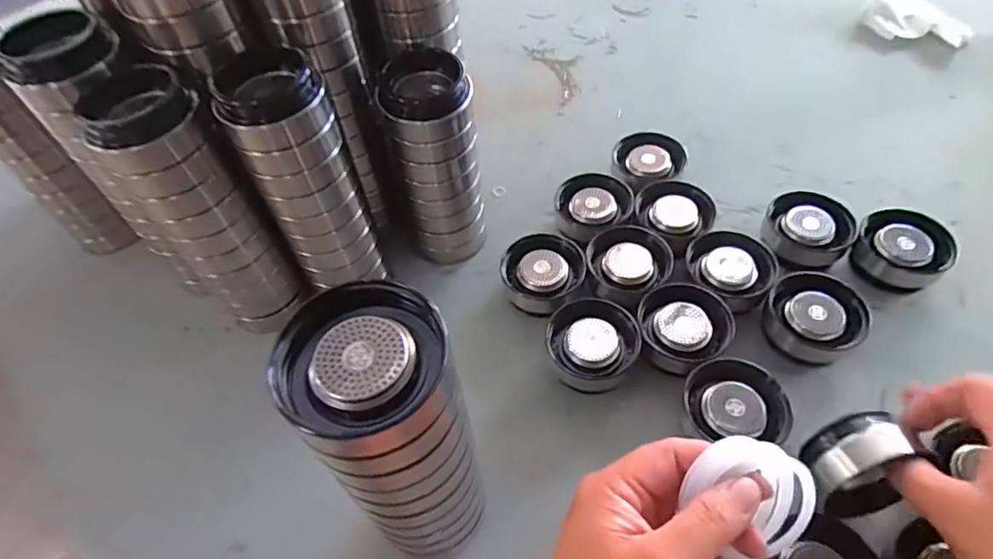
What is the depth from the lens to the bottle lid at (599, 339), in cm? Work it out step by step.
Opposite edges: (545, 344), (641, 344)
True size across the line of sight ≈ 7.1 cm
Size in the image = 641 - 545 = 96 px
Focal length ≈ 570 px
Depth = focal length · true size / size in the image = 570 · 7.1 / 96 = 42.2 cm
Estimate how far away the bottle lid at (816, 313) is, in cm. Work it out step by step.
Opposite edges: (761, 319), (871, 319)
True size across the line of sight ≈ 8.2 cm
Size in the image = 871 - 761 = 110 px
Depth = focal length · true size / size in the image = 570 · 8.2 / 110 = 42.5 cm
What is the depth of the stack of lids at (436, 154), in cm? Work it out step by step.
Opposite edges: (420, 47), (440, 264)
True size across the line of sight ≈ 17.6 cm
Size in the image = √((440 - 420)² + (264 - 47)²) = 218 px
Depth = focal length · true size / size in the image = 570 · 17.6 / 218 = 46.0 cm
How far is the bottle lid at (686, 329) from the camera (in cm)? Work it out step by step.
Opposite edges: (639, 327), (735, 327)
True size across the line of sight ≈ 7.2 cm
Size in the image = 735 - 639 = 96 px
Depth = focal length · true size / size in the image = 570 · 7.2 / 96 = 42.8 cm
